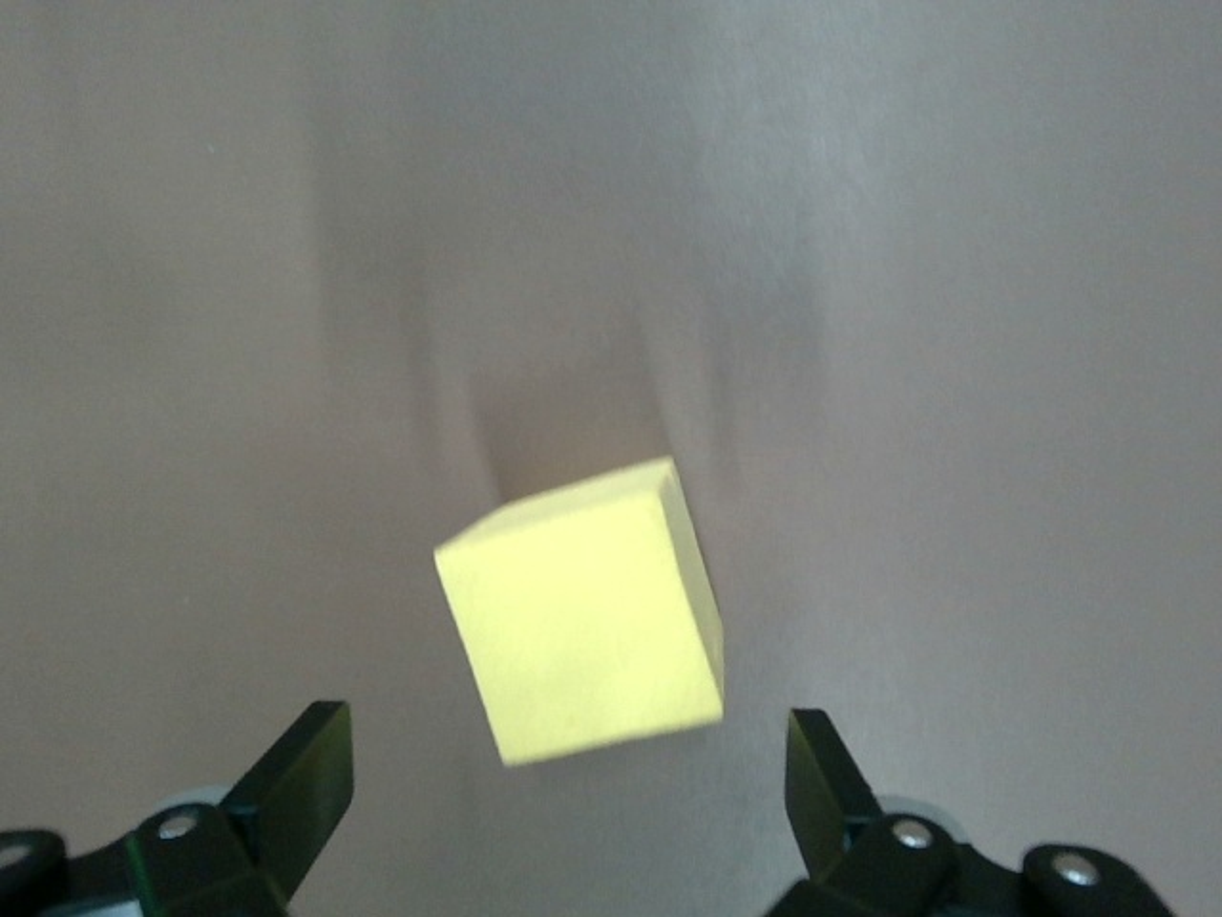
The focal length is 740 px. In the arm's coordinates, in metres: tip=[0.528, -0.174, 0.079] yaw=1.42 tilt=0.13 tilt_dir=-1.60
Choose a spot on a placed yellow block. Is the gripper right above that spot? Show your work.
Placed yellow block: at (579, 593)
Going straight down, the gripper lands at: (588, 702)
Offset right in the picture ≈ -0.002 m
Offset up in the picture ≈ 0.029 m
Picture right, in the arm's axes = (cos(yaw), sin(yaw)) = (cos(1.42), sin(1.42)) = (0.150, 0.989)
Picture up, in the arm's axes = (-sin(yaw), cos(yaw)) = (-0.989, 0.150)
Move = offset right · picture right + offset up · picture up = -0.002 · (0.150, 0.989) + 0.029 · (-0.989, 0.150) = (-0.029, 0.002) m
New position = tip + move = (0.528, -0.174) + (-0.029, 0.002) = (0.499, -0.172) m
Length of the move = √((-0.029)² + 0.002²) = 0.029 m
Lined up (within 0.02 m)? 0.029 ≥ 0.02, so no
